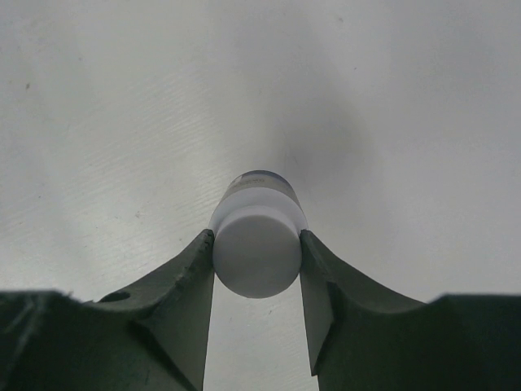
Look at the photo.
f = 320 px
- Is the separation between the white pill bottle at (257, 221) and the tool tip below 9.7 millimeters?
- no
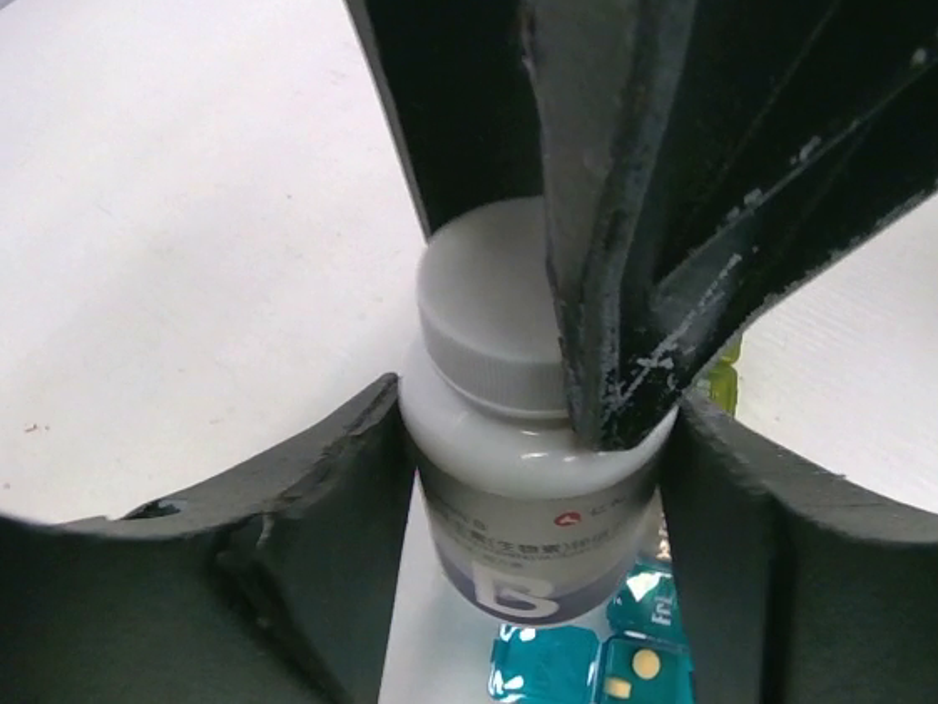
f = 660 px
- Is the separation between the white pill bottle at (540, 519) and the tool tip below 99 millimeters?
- yes
